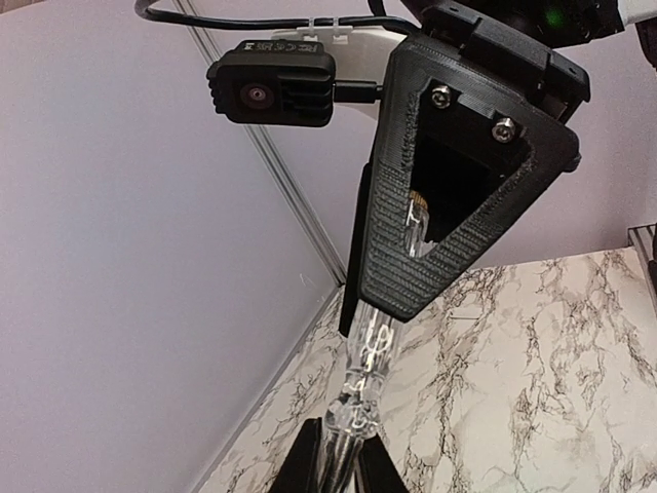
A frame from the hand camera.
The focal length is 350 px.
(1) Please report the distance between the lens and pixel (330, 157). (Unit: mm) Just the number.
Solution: 769
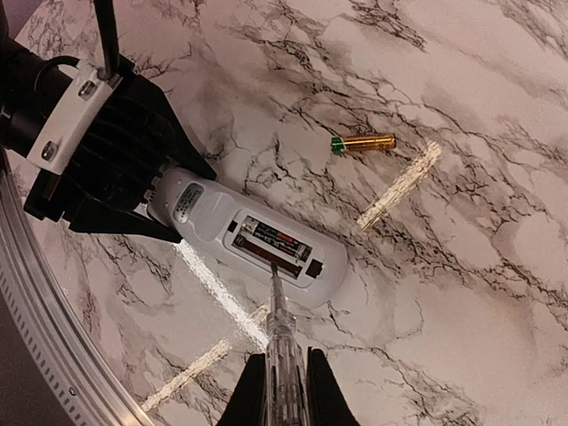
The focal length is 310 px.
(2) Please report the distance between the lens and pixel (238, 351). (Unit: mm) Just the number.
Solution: 206
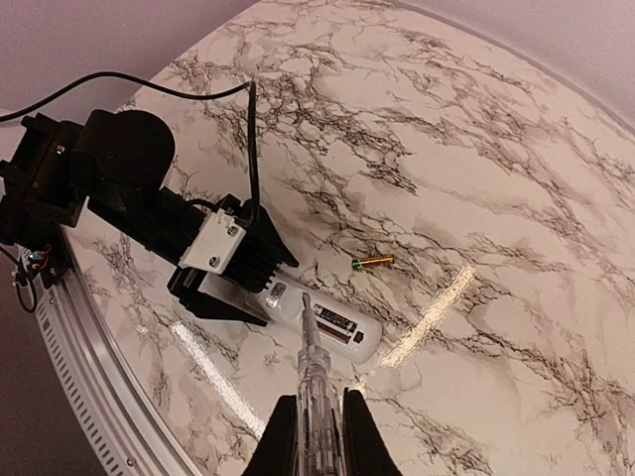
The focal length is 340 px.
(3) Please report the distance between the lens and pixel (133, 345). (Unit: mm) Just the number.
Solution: 366
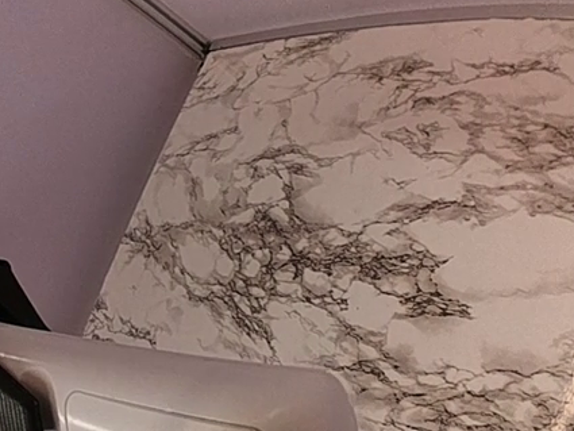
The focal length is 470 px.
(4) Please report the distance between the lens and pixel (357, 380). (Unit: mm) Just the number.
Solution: 397
